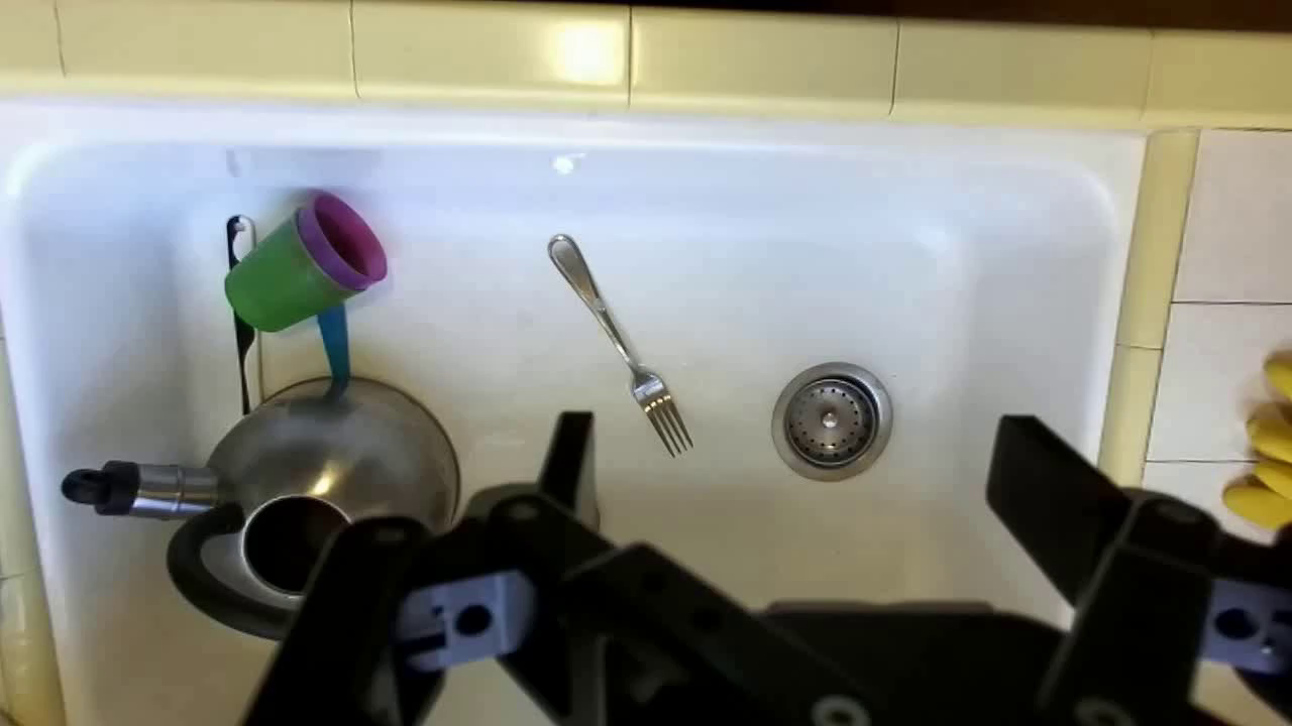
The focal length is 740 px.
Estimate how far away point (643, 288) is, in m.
0.636
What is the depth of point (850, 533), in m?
0.690
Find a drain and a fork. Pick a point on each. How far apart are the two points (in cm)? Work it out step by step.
Drain: pixel (830, 422), depth: about 67.5 cm
Fork: pixel (606, 318), depth: about 63.7 cm
Gap in the image plane: about 22.3 cm
Depth gap = 67.5 - 63.7 = 3.8 cm
Distance = sqrt(gap in the image plane^2 + depth gap^2) = sqrt(22.3^2 + 3.8^2) = 22.6 cm
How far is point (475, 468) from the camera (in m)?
0.657
